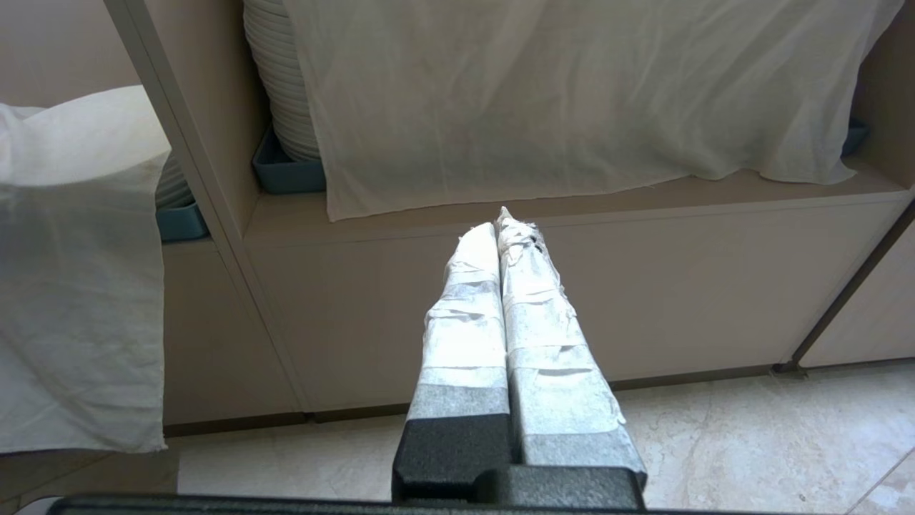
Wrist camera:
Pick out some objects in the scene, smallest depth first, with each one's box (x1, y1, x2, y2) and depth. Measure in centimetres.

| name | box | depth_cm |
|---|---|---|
| stack of white plates | [244, 0, 320, 161] | 46.2 |
| stack of white plates | [155, 152, 194, 210] | 47.6 |
| white cloth | [0, 86, 169, 452] | 48.1 |
| blue tray | [156, 202, 209, 242] | 48.2 |
| white cloth | [286, 0, 902, 220] | 50.2 |
| blue tray | [252, 125, 326, 195] | 53.7 |
| blue tray | [841, 118, 869, 157] | 57.8 |

